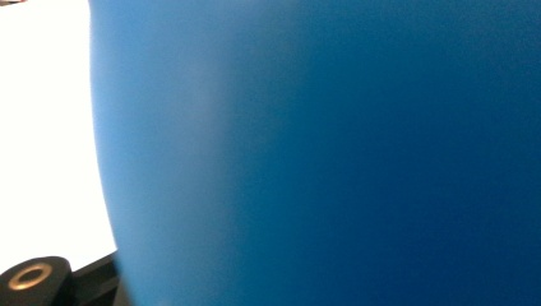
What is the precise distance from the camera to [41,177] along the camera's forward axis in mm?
208

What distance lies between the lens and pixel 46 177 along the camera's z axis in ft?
0.68

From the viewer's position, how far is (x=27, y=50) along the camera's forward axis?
336 millimetres

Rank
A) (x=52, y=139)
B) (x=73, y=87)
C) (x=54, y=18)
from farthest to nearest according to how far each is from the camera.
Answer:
(x=54, y=18) → (x=73, y=87) → (x=52, y=139)

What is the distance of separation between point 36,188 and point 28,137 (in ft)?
0.21

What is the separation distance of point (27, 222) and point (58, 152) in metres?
0.06

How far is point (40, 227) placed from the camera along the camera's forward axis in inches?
7.14

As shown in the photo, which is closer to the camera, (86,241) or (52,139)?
(86,241)

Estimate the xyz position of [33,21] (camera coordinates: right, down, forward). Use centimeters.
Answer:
(-33.7, -18.8, 39.3)

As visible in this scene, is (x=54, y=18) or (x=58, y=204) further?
(x=54, y=18)

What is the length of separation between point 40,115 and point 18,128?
0.02 meters

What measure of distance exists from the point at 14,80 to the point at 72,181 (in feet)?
0.59

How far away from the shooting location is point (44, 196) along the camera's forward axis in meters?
0.20

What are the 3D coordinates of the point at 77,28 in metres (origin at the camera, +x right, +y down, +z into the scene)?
(-0.262, -0.169, 0.374)

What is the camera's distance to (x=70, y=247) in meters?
0.17

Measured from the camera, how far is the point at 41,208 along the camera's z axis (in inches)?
7.49

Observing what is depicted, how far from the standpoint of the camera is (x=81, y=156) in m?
0.22

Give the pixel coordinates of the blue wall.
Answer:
(332, 153)
